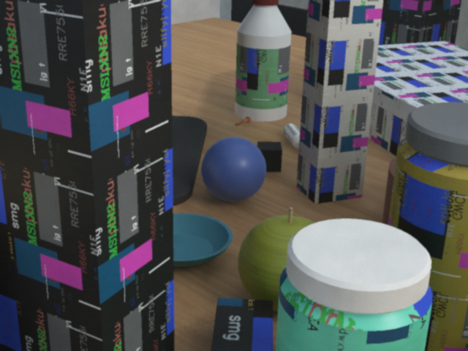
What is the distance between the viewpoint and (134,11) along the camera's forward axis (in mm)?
275

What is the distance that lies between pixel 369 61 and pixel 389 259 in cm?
29.8

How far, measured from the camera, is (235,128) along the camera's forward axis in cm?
79.8

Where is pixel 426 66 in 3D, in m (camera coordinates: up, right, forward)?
(0.129, 0.228, 0.834)

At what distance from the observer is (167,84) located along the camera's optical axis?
1.006ft

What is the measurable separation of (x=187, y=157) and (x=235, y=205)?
0.320 ft

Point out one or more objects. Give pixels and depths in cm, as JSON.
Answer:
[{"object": "cube", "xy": [271, 155], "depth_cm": 67.7}, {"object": "ball", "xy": [233, 169], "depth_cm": 58.7}]

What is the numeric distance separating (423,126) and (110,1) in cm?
19.7

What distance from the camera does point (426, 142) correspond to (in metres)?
0.381

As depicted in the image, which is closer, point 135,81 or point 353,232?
point 135,81

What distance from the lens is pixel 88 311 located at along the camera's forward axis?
30.4 centimetres

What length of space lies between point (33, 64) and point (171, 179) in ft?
0.282

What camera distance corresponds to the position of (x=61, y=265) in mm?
303

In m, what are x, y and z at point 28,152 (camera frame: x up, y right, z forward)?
(0.009, -0.084, 0.289)

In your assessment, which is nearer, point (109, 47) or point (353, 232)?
point (109, 47)

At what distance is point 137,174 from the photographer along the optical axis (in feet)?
0.989

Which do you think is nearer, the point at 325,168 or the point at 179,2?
the point at 325,168

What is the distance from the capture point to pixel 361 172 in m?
0.624
